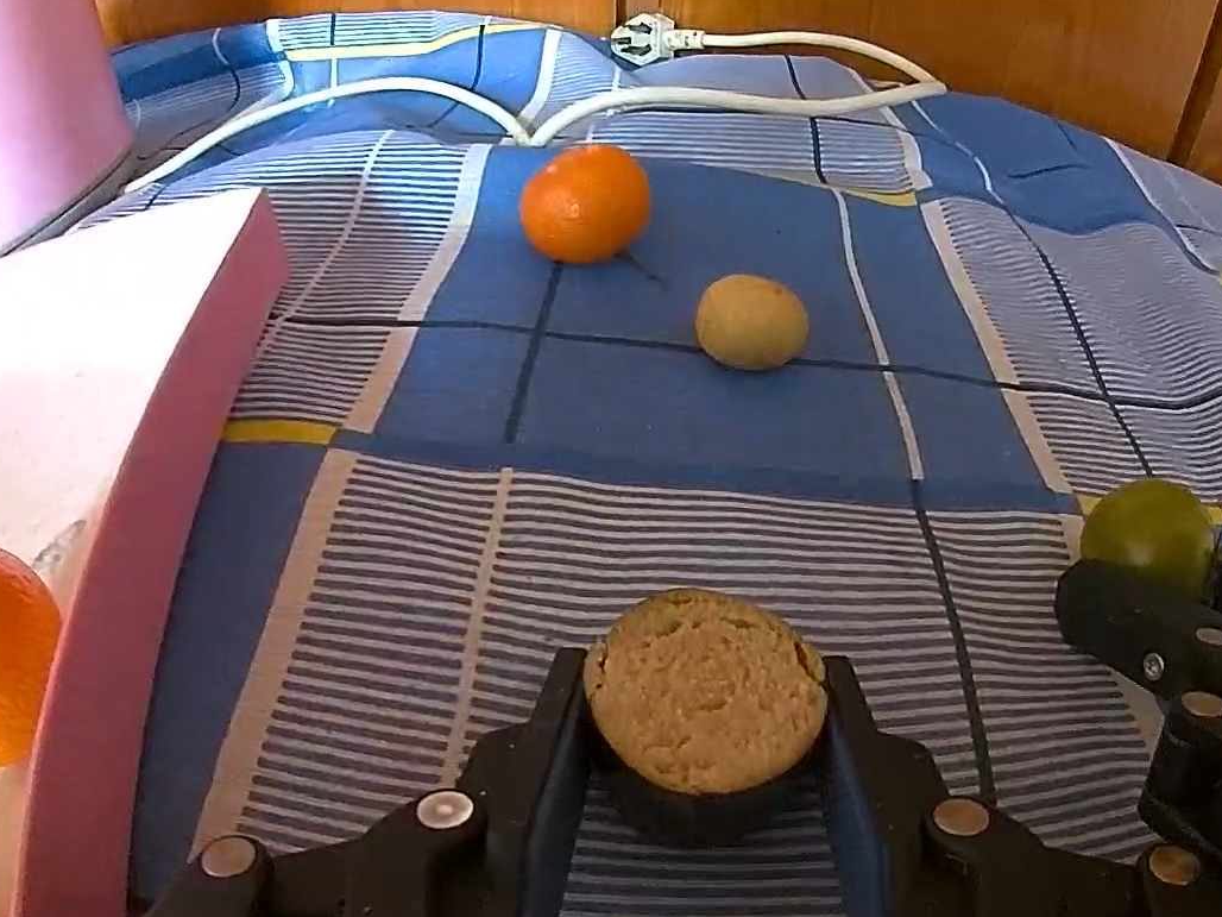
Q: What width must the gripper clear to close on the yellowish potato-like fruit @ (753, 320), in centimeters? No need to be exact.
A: 3 cm
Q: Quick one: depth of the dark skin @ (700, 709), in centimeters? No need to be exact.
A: 10 cm
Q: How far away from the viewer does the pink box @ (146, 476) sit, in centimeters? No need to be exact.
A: 11 cm
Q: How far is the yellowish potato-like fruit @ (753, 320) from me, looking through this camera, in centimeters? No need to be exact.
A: 18 cm
